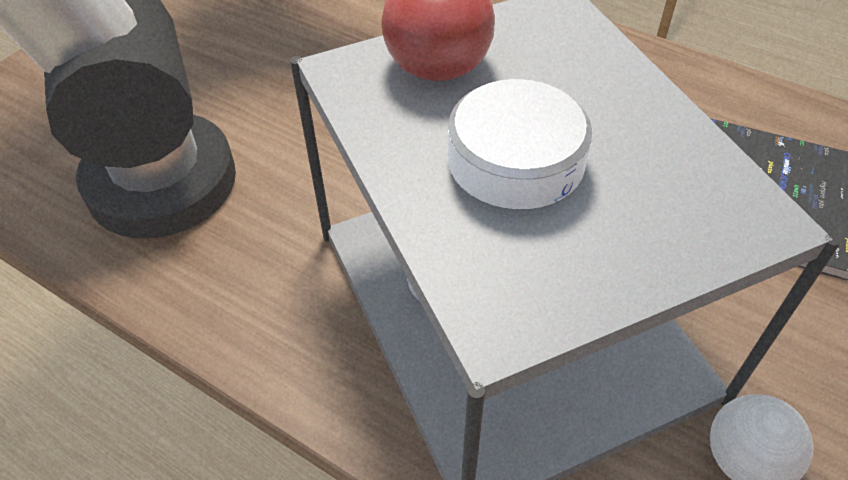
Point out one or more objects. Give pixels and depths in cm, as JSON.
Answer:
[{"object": "ball", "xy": [761, 439], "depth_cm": 50.1}]

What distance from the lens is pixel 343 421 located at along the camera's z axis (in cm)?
58.0

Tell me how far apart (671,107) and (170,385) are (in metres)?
1.314

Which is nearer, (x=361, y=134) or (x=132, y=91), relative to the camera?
(x=361, y=134)

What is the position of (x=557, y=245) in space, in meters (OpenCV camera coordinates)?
(0.076, 0.003, 0.427)

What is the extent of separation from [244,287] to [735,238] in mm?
412

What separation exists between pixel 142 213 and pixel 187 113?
0.114m

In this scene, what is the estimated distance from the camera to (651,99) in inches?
19.87

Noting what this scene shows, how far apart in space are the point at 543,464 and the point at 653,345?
139 mm

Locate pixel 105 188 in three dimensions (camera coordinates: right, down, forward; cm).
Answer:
(-29.4, -4.8, 69.0)

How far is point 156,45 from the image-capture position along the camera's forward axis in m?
0.597

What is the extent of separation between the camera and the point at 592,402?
1.874 feet

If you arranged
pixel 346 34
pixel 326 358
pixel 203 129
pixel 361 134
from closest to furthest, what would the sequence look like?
pixel 361 134
pixel 326 358
pixel 203 129
pixel 346 34

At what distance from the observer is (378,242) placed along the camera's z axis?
671 mm

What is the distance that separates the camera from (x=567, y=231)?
434 mm

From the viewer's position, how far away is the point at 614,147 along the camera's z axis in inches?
18.76

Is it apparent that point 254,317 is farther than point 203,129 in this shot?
No

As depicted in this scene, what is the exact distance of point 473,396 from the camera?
369 mm
